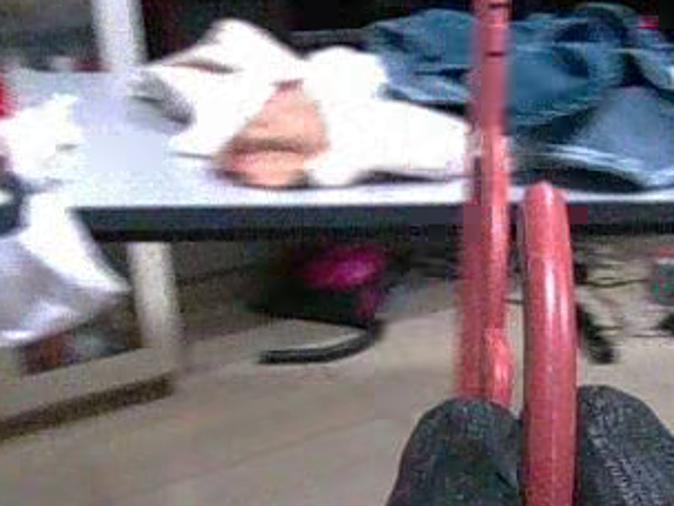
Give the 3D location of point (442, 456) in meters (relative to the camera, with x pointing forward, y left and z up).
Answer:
(0.075, -0.009, -0.017)

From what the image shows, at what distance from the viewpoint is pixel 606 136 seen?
2.034ft

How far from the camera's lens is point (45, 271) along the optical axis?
1.987ft

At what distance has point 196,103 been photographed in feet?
2.90

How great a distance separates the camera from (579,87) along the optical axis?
1.998 ft

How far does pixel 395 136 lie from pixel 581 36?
164 mm

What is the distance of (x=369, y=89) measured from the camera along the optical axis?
2.662ft

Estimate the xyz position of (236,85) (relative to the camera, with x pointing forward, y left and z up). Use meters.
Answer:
(0.872, 0.091, 0.155)

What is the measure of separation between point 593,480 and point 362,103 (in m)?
0.69

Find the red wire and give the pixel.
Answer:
[550,327]

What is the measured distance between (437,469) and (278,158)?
60.5 cm

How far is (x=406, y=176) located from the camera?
65.7 centimetres

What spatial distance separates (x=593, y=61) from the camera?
626mm

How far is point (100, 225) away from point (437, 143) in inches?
9.70

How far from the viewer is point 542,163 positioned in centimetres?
63.9
